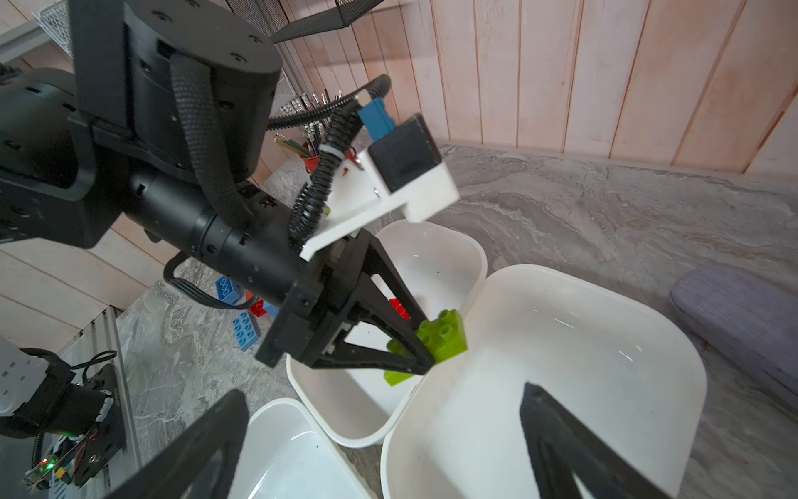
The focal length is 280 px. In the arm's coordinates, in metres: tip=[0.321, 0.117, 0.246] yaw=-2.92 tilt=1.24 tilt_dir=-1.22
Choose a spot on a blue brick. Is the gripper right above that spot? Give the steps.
Blue brick: at (245, 326)
Spot straight below the gripper: (467, 476)
Error right in the image ≈ -0.316 m
Error up in the image ≈ 0.195 m
Image right, in the arm's axes = (cos(yaw), sin(yaw)) = (cos(-2.92), sin(-2.92)) = (-0.976, -0.220)
Image up, in the arm's axes = (-sin(yaw), cos(yaw)) = (0.220, -0.976)
Move = error right * image right + error up * image up = -0.316 * (-0.976, -0.220) + 0.195 * (0.220, -0.976) = (0.351, -0.121) m
Target = tip + move = (0.321, 0.117) + (0.351, -0.121) = (0.672, -0.004) m
Distance to move = sqrt(0.351^2 + (-0.121)^2) = 0.371 m
Lined up (within 0.02 m)? 0.371 >= 0.02, so no
